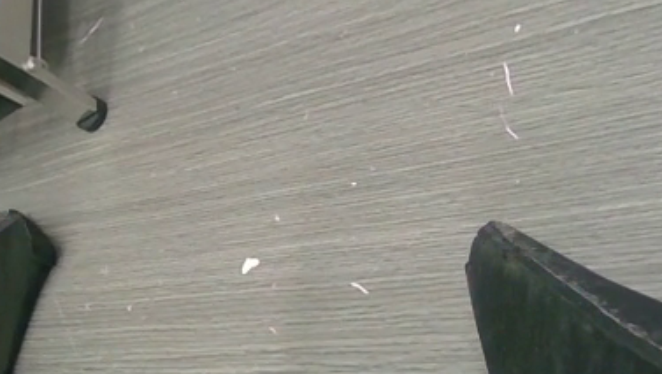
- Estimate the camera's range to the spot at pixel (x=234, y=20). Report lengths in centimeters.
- about 44.8 cm
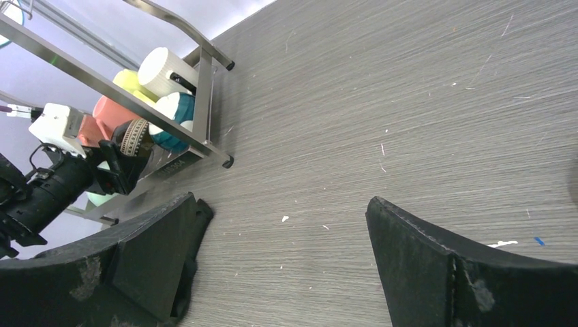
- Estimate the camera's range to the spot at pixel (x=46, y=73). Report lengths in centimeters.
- about 81.8 cm
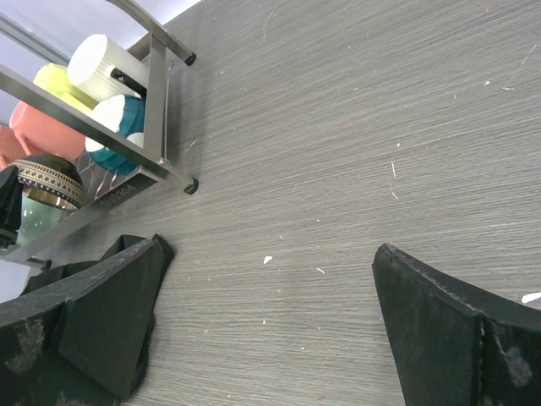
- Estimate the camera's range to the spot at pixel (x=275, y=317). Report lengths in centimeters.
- about 34.8 cm
